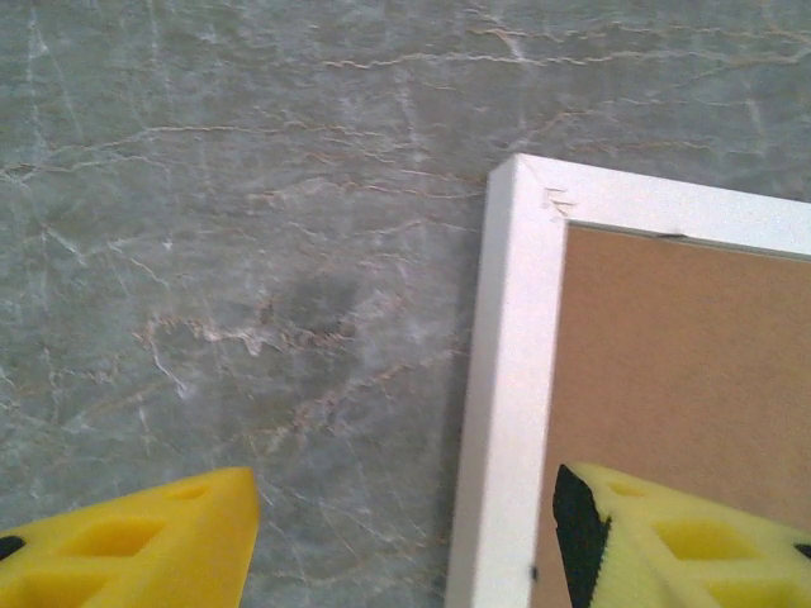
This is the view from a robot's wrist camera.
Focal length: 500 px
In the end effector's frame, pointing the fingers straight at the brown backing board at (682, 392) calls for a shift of 98 millimeters right and 32 millimeters down.
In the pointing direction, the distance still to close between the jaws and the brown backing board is 77 millimeters.
